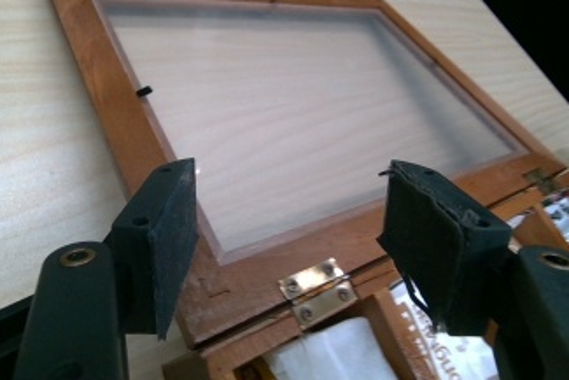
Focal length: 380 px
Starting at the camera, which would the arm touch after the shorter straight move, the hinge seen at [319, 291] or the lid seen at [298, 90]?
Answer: the hinge
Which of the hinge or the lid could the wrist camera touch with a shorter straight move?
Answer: the hinge
